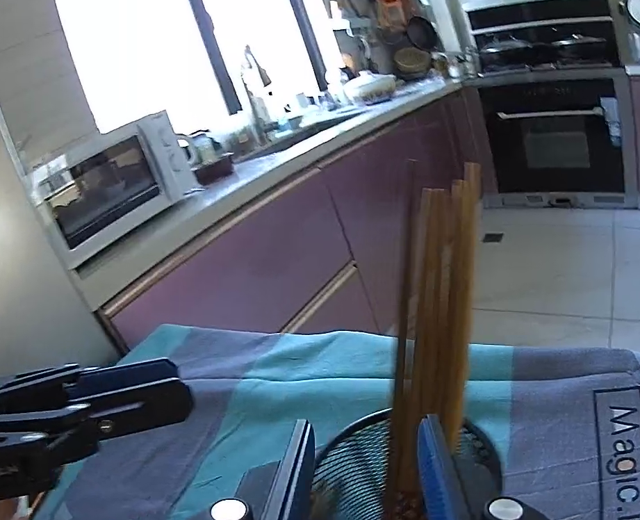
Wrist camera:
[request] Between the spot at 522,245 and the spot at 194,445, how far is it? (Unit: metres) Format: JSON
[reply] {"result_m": 1.851}
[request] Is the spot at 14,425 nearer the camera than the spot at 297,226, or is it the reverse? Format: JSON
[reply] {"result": "spot at 14,425"}
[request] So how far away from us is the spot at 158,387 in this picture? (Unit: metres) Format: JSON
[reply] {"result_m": 0.153}
